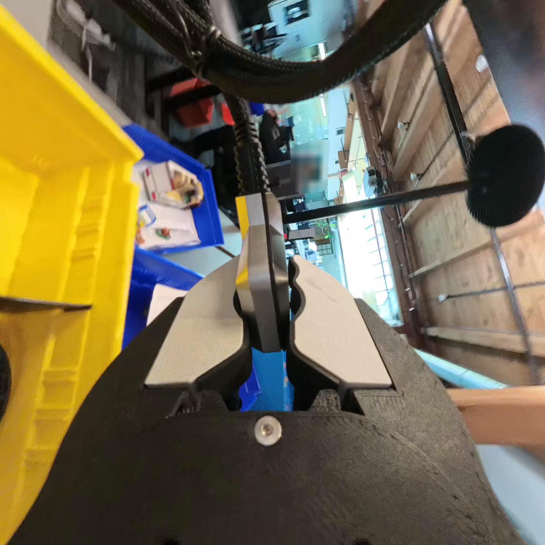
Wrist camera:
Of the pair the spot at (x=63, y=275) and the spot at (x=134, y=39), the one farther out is the spot at (x=134, y=39).
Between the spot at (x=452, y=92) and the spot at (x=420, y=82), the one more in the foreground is the spot at (x=452, y=92).
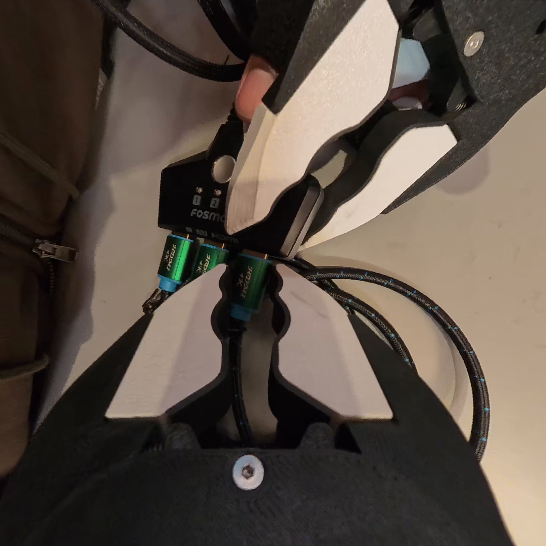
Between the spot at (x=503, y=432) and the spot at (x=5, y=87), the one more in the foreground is the spot at (x=5, y=87).
